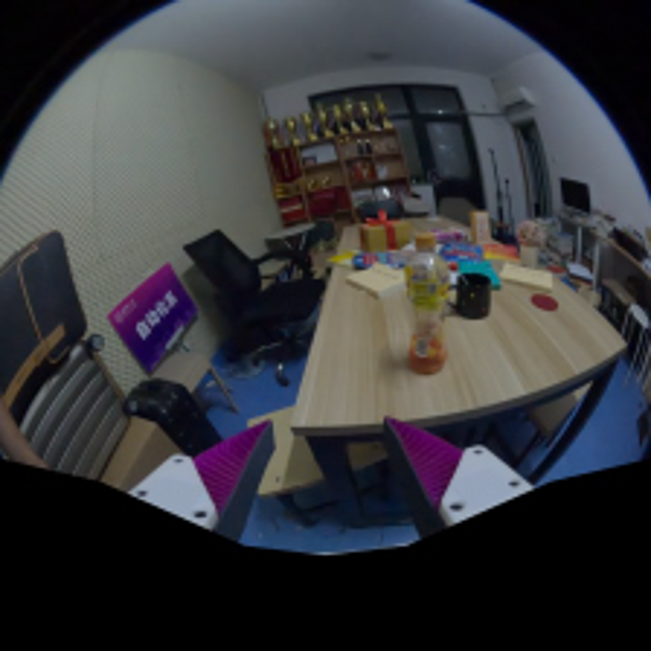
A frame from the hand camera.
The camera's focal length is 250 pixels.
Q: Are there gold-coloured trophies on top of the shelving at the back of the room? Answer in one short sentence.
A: Yes, a row of gold-coloured trophies stands on top of the shelving.
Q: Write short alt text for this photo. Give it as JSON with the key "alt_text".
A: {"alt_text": "Fisheye view of a cluttered office with a blue floor, a large wooden table and shelves at the back, seen from behind a two-fingered gripper."}
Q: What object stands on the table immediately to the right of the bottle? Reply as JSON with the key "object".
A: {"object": "black mug"}
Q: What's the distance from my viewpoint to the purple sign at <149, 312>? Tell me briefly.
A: About 1.07 m from the camera.
